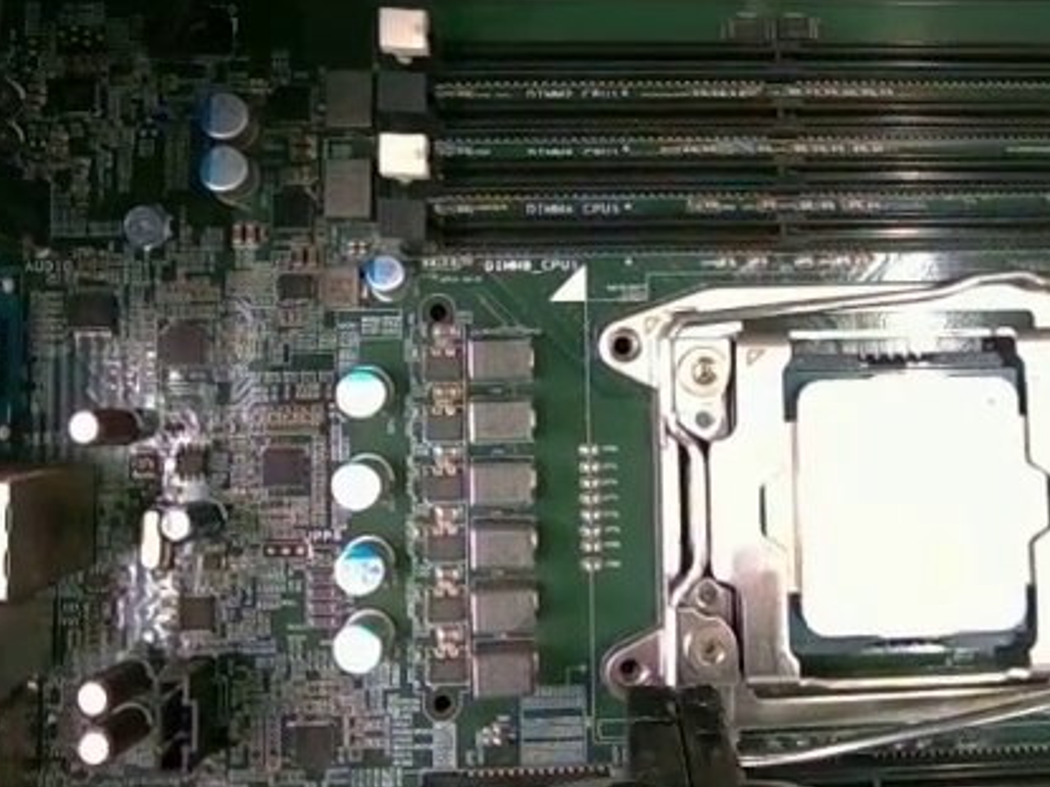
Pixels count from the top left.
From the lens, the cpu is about 16.8 cm away.
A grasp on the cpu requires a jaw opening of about 4.4 cm.
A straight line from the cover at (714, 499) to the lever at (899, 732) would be 5.2 cm long.
